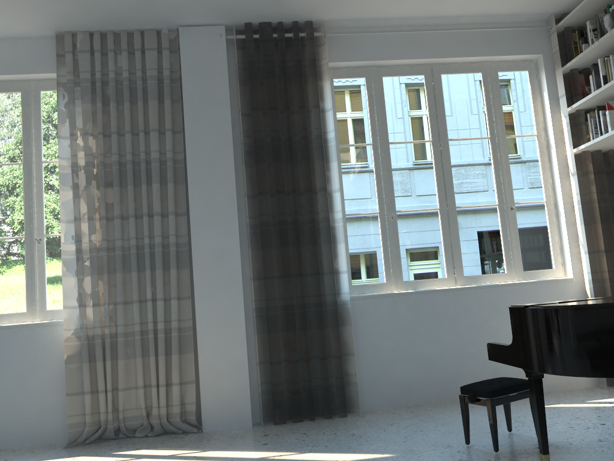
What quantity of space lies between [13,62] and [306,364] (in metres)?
3.39

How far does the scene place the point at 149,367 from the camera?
13.4 ft

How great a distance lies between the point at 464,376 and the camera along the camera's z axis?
14.3 ft

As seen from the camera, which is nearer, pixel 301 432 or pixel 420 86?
pixel 301 432

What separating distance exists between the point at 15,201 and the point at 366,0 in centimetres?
324

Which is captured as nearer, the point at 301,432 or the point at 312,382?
the point at 301,432

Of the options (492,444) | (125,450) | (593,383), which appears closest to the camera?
(492,444)

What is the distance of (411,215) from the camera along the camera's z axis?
4.58 metres

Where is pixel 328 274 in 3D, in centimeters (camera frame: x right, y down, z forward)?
(17, 29, 421)

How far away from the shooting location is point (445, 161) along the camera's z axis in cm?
466

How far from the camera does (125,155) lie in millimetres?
4275

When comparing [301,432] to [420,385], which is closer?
[301,432]

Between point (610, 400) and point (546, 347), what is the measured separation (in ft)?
7.01

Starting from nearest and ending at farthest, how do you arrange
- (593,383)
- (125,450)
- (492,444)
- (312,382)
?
(492,444) → (125,450) → (312,382) → (593,383)

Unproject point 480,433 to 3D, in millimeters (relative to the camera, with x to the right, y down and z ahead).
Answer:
(1095, 1238, 3355)

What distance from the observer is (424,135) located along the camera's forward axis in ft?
15.3

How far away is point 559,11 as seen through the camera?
15.2ft

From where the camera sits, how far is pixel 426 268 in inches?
178

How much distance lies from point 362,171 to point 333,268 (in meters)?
0.92

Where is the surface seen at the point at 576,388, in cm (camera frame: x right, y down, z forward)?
(224, 125, 442)

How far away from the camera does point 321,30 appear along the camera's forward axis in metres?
4.56

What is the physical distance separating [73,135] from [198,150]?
983mm

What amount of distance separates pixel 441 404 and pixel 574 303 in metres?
2.19
